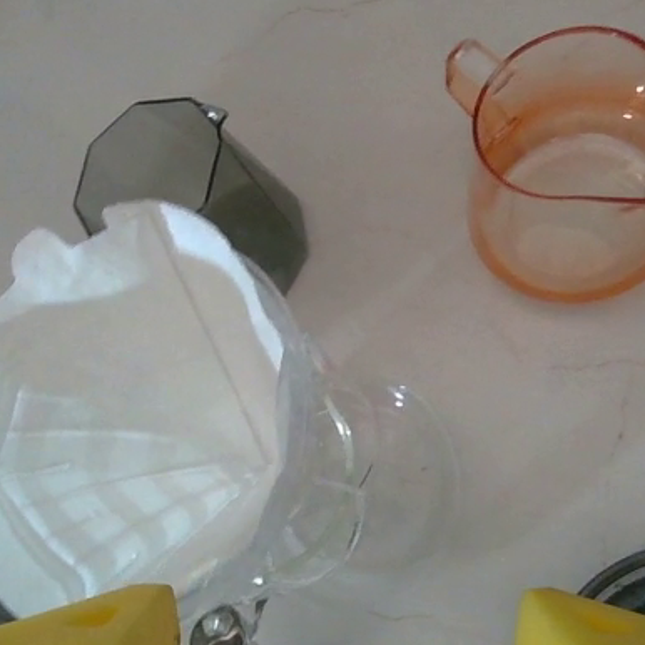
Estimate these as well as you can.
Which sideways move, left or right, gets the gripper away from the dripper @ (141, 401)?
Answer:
right
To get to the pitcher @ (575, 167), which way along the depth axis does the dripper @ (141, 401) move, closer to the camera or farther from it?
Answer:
farther
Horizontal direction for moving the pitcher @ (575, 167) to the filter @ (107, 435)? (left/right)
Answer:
left
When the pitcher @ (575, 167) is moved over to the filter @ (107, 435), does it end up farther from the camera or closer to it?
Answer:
closer
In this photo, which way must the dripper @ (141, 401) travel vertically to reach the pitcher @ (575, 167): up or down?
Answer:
up
